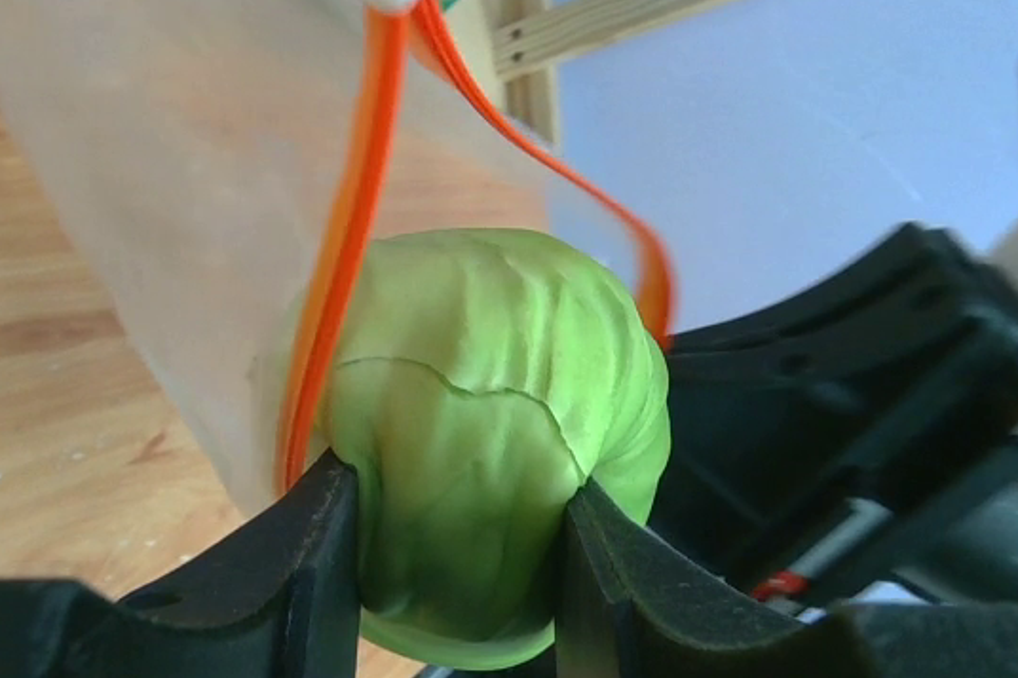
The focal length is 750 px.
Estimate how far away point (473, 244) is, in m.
0.135
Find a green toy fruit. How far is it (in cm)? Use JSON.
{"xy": [492, 428], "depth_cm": 11.8}
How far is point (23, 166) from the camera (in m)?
0.319
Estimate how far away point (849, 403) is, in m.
0.177
